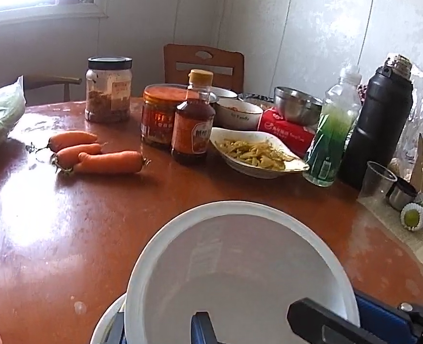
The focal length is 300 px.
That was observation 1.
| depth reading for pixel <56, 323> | 195 mm. |
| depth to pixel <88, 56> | 1279 mm. |
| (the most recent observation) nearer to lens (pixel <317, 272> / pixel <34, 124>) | Pixel <317, 272>. |
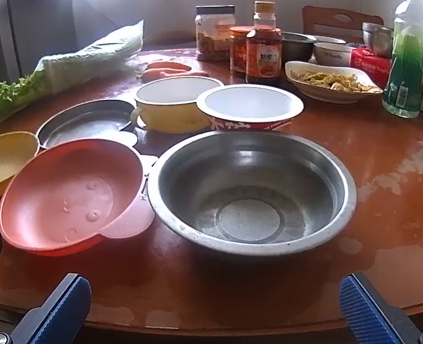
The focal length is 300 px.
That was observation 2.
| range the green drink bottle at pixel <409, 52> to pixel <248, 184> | 349 mm. |
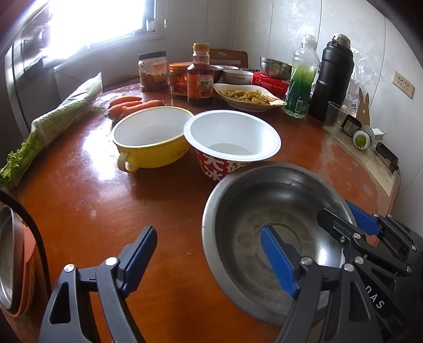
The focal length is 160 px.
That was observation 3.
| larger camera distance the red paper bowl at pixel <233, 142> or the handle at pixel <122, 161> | The red paper bowl. |
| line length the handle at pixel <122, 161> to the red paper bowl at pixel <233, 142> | 151 mm. |
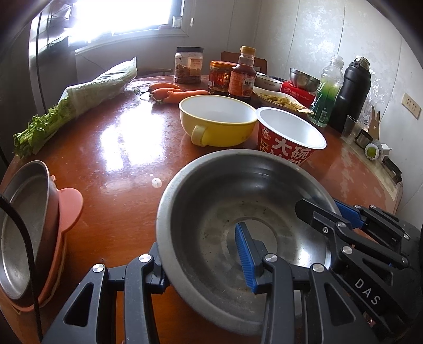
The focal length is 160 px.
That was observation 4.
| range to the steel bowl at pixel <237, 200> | 154 mm. |
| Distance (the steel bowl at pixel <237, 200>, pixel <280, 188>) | 44 mm. |
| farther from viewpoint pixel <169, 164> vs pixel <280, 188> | Pixel <169, 164>. |
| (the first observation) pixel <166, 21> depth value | 1402 mm. |
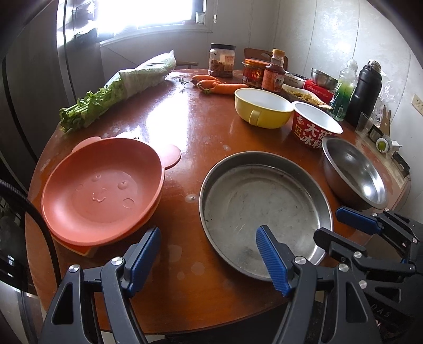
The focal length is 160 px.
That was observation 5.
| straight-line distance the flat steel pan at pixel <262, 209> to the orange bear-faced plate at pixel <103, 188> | 171 mm. |
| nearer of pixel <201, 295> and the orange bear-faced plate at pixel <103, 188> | Pixel <201, 295>. |
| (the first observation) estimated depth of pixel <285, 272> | 151 mm. |
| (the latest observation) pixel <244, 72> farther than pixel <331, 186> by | 244 mm. |
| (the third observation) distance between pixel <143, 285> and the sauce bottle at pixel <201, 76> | 366 mm. |
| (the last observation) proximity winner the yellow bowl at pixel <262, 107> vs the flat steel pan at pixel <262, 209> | The flat steel pan. |
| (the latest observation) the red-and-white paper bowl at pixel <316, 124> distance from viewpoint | 201 mm. |
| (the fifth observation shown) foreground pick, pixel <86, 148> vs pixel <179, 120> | Pixel <86, 148>. |
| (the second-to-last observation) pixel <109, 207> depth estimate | 136 mm. |
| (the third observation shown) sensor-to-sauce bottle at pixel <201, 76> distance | 291 mm. |
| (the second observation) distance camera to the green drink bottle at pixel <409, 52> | 359 mm. |
